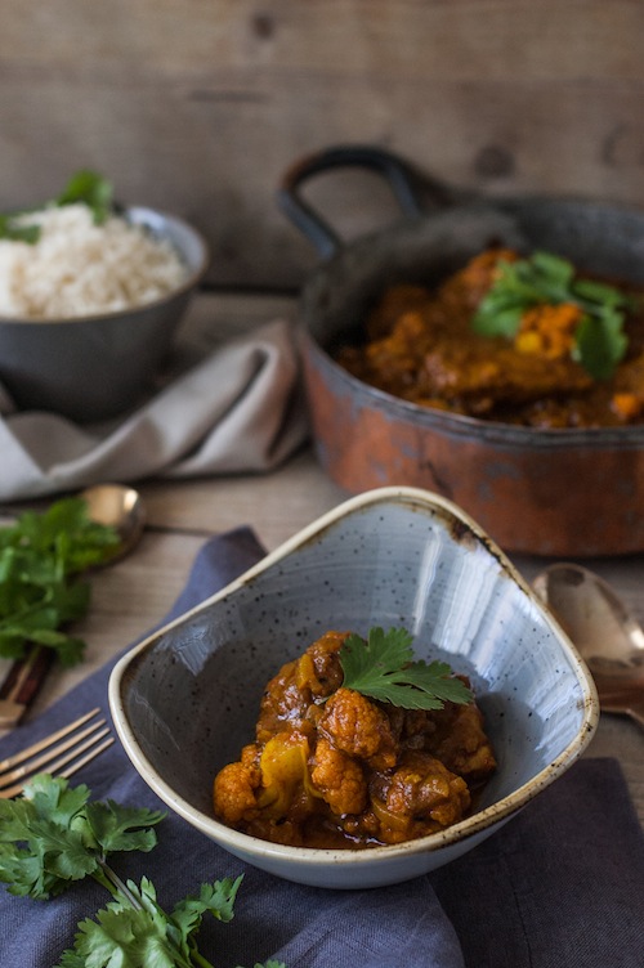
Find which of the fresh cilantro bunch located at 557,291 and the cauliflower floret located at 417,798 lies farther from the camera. fresh cilantro bunch
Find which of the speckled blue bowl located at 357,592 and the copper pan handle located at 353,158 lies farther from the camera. copper pan handle
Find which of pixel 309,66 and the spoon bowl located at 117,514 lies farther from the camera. pixel 309,66
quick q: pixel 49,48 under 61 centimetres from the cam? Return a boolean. false
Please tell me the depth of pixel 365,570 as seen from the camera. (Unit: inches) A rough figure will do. 25
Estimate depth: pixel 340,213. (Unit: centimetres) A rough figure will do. 96
